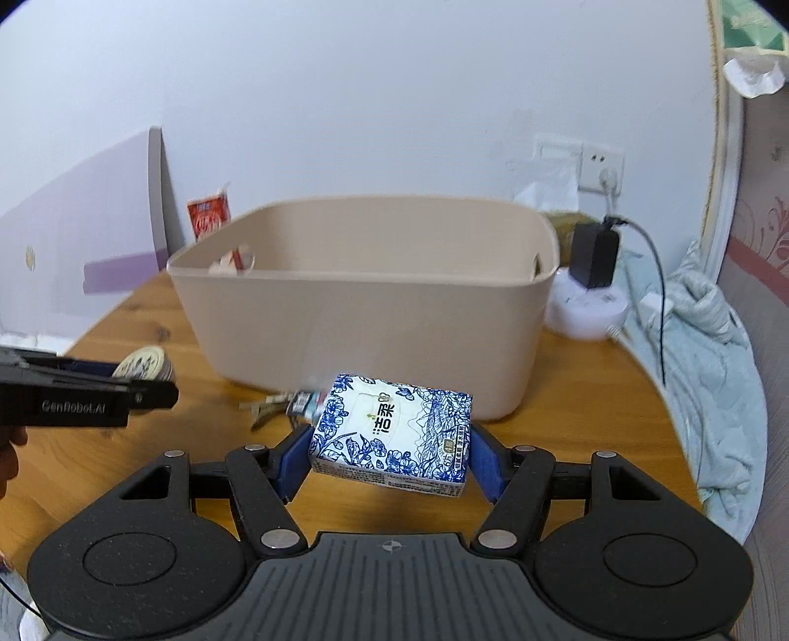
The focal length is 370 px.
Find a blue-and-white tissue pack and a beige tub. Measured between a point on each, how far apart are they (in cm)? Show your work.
Blue-and-white tissue pack: pixel (379, 432), depth ≈ 12.9 cm
Beige tub: pixel (412, 290), depth ≈ 19.4 cm
Gap in the image plane ≈ 6.2 cm
Depth gap = 19.4 - 12.9 = 6.5 cm
Total distance = √(gap in the image plane² + depth gap²) = √(6.2² + 6.5²) = 9.0 cm
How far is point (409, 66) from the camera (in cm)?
50.4
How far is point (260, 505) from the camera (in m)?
0.07
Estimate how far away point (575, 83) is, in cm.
46.1
